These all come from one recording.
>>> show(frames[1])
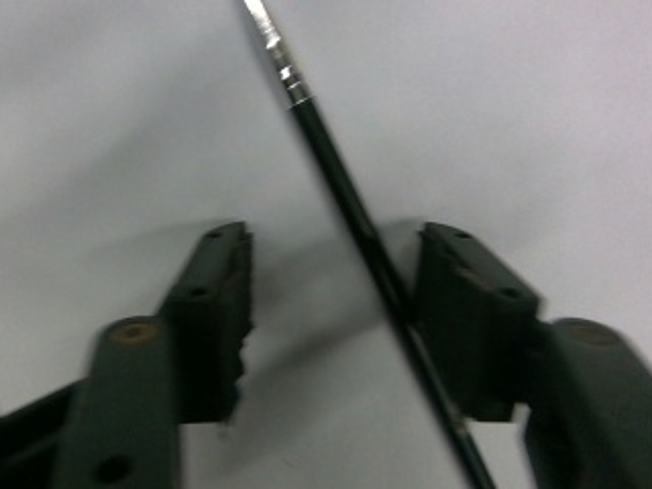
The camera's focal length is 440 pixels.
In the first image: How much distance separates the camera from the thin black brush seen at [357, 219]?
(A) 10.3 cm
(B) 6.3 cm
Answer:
A
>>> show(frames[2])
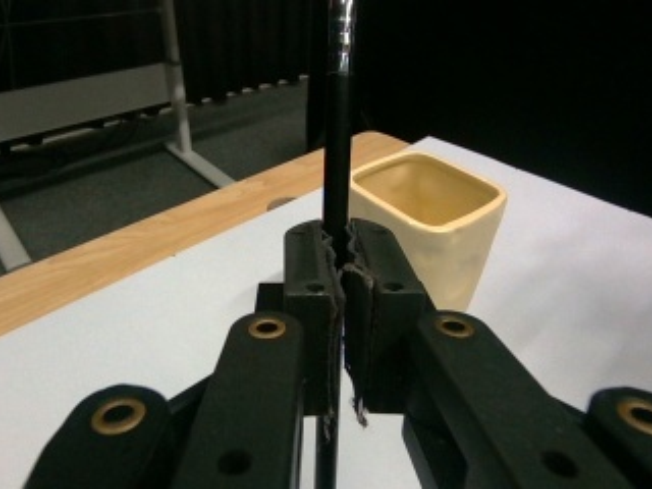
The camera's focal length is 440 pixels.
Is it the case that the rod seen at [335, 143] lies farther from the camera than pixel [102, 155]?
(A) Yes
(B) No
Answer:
B
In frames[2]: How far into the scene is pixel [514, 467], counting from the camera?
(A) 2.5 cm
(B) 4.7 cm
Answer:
B
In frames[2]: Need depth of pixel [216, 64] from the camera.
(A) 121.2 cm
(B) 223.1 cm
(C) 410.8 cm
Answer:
B
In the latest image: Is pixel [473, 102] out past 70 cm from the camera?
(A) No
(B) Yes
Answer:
B
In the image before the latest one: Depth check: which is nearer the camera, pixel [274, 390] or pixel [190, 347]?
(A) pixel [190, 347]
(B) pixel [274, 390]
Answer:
A
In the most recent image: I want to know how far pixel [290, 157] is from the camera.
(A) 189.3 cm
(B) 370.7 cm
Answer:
A
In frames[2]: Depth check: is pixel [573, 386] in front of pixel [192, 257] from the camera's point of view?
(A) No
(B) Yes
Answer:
B
